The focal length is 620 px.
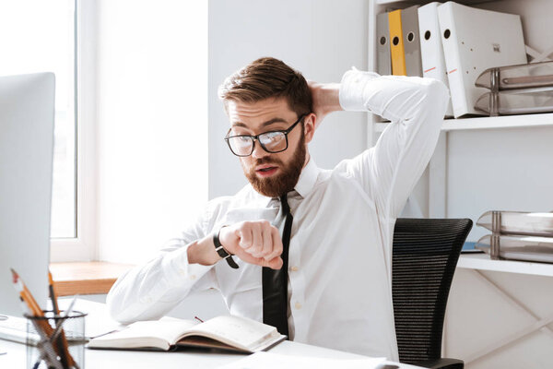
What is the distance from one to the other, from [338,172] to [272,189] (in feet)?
0.60

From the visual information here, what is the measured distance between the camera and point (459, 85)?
6.14 ft

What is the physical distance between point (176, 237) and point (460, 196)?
1134 mm

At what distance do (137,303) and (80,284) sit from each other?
52cm

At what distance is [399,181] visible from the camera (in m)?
1.46

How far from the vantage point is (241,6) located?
1.88 m

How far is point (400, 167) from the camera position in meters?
1.44

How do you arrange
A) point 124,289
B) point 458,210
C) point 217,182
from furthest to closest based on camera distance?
1. point 458,210
2. point 217,182
3. point 124,289

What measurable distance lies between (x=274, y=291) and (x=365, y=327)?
21cm

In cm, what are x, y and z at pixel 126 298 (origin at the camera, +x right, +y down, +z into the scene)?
(-31, 23, 127)

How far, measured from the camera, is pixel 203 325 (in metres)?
1.03

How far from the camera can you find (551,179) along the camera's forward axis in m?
2.01

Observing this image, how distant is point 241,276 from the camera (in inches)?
56.5

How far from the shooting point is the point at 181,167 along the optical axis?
1.91 m

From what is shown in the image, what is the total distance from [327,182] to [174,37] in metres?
0.74

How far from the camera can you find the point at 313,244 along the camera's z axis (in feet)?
4.69

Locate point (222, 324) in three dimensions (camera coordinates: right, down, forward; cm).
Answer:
(-9, 23, 105)

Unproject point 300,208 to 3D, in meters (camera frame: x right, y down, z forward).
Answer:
(0.06, 0.06, 1.48)

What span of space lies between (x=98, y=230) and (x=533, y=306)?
1.50m

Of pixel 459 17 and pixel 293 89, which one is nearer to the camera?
pixel 293 89

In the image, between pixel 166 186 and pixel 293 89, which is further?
pixel 166 186

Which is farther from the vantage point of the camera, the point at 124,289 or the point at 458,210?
the point at 458,210

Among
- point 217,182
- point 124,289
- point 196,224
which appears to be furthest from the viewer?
point 217,182
